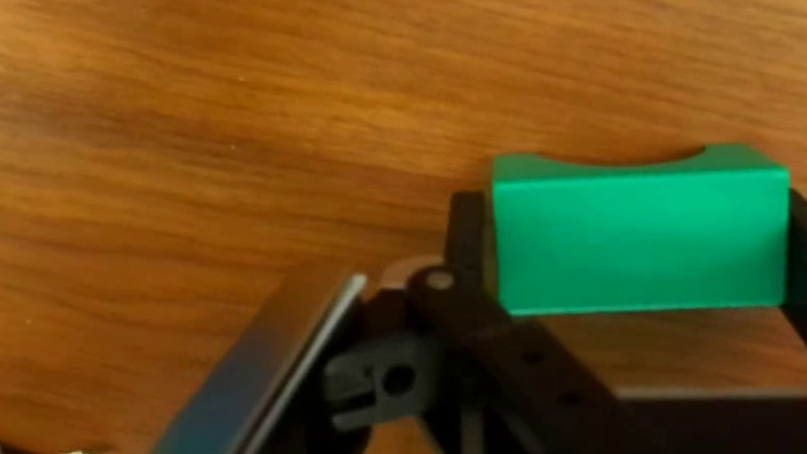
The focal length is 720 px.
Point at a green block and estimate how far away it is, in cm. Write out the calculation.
Location: (642, 247)
Edges: (638, 165), (643, 311)
Apparent size = √((643 - 638)² + (311 - 165)²) = 146 px
True size ≈ 3.1 cm
Depth = focal length · true size / apparent size = 720 · 3.1 / 146 = 15.3 cm
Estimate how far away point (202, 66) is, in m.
0.172
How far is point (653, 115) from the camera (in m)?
0.173
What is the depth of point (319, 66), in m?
0.172
